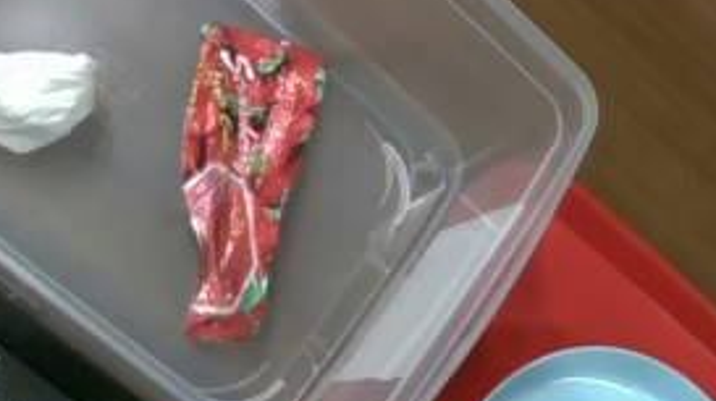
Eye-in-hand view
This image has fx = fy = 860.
[request] How wide should I open the fingers to get around the red wrapper at (255, 95)?
[reply] The red wrapper at (255, 95): about 4.1 centimetres.
[request] How far does the red wrapper at (255, 95) lie from the point of view of this shot?
[reply] It's 36.1 centimetres away.
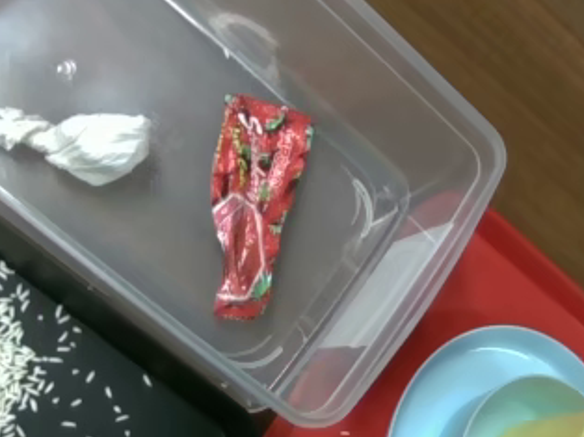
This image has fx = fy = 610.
[request] How far does the red wrapper at (263, 145) lie from the point of view of this shot?
[reply] It's 35.8 centimetres away.
